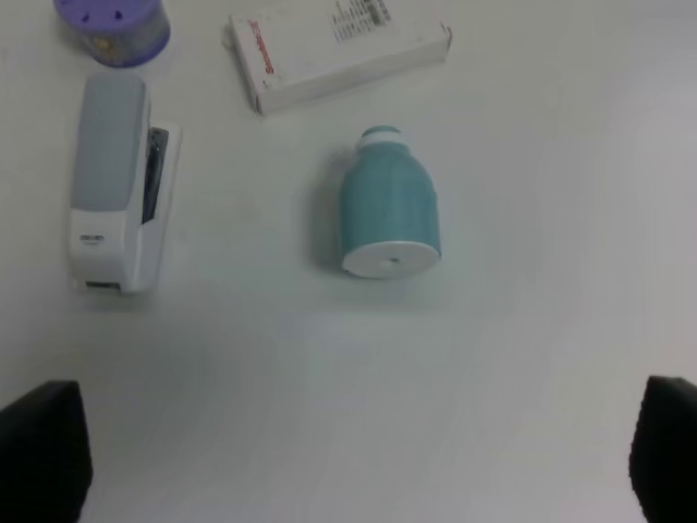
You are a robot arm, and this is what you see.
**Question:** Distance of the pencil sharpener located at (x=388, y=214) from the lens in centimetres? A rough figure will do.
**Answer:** 37 centimetres

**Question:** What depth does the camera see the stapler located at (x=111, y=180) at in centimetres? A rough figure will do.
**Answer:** 40 centimetres

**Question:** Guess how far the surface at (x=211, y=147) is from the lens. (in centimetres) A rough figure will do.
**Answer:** 48 centimetres

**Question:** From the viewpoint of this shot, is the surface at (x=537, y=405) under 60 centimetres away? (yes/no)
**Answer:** yes

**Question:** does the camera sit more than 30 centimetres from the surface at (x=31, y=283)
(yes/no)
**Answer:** yes

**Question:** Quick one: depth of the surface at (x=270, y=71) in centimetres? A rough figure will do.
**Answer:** 47 centimetres

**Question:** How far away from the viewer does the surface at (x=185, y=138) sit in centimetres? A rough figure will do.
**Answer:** 49 centimetres

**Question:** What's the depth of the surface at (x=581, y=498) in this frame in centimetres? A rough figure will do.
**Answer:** 39 centimetres

